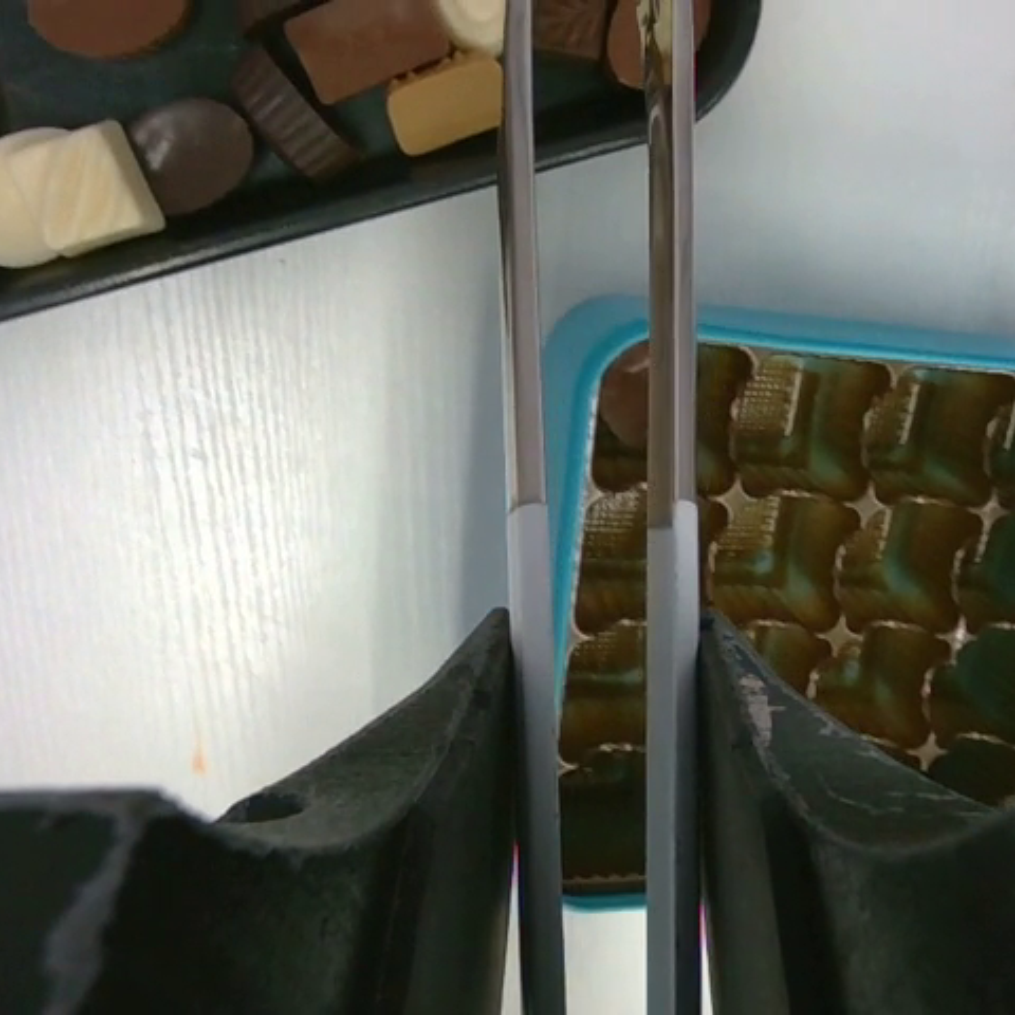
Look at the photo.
1. How far off is the black tray seen at x=28, y=85 from the tweezers seen at x=521, y=117, in inches? No need to be exact.
6
2. Does the chocolate seen at x=191, y=136 surpass 2.5 inches in width? Return a boolean.
false
3. Please tell me the depth of the chocolate seen at x=191, y=136 as seen from the camera. (Unit: inches) No need to be exact.
9
4. I'd like to know which is nearer the camera: the tweezers seen at x=521, y=117 or the black tray seen at x=28, y=85.
tweezers
